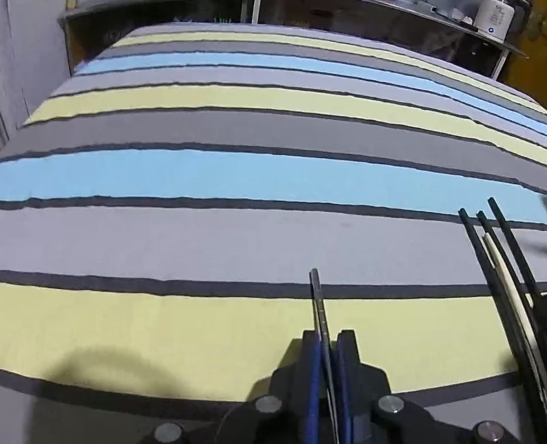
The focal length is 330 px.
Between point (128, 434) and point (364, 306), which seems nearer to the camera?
point (128, 434)

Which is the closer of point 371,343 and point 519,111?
point 371,343

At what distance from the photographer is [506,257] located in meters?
0.159

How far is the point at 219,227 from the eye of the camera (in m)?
0.160

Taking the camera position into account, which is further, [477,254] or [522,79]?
[522,79]

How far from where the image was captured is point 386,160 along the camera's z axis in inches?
8.36

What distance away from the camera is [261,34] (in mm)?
408

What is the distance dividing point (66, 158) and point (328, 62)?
11.42 inches

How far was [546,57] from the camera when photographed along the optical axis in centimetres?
97.4

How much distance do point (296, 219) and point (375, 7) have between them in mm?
1478

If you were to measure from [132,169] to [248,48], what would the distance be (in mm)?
252

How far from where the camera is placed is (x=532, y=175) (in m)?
0.238

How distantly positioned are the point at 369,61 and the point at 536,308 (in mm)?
351

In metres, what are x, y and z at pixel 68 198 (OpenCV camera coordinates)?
(-0.123, -0.017, 0.167)

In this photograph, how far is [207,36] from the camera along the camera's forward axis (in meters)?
0.391

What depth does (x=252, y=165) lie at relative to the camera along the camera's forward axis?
19.5 cm

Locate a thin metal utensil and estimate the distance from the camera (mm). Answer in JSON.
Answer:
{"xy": [318, 300], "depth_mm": 136}

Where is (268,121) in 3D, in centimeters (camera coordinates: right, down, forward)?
(-0.5, -7.4, 23.2)
